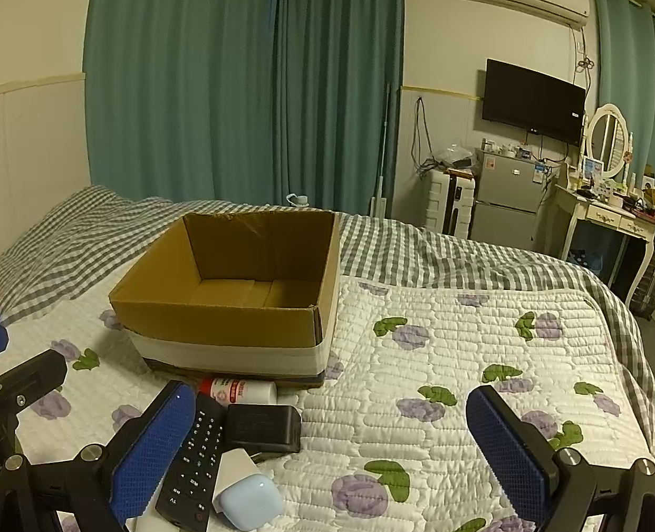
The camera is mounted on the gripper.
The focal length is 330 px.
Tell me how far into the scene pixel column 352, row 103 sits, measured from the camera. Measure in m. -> ~2.10 m
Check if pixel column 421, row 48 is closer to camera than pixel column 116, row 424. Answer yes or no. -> no
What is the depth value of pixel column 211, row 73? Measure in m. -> ~1.48 m
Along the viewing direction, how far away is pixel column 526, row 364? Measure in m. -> ~0.32 m
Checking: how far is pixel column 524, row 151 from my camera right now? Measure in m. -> ~1.59 m
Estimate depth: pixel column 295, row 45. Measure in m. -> ~2.02 m
